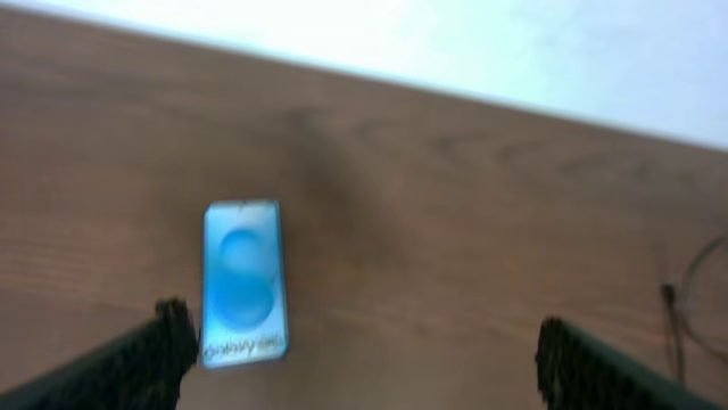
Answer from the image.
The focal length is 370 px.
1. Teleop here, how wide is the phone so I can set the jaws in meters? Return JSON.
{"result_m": 0.074}
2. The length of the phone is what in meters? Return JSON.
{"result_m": 0.158}
